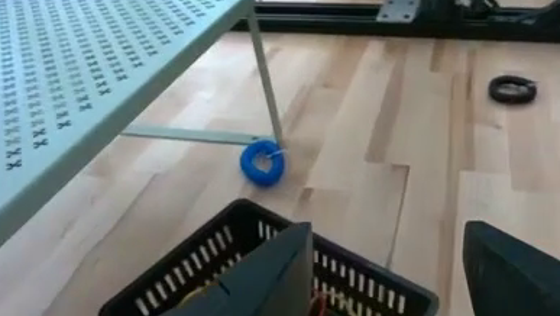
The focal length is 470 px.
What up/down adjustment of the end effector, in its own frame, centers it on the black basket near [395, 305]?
Down 0.114m.
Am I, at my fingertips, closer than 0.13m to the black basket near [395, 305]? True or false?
False.
